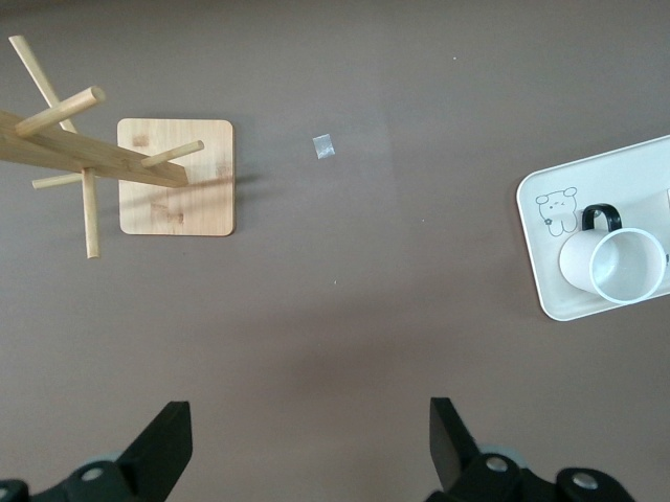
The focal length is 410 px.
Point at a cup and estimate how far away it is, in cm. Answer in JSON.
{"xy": [618, 264], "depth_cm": 57.9}
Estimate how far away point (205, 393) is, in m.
0.604
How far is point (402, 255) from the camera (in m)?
0.583
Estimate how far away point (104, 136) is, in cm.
57.4
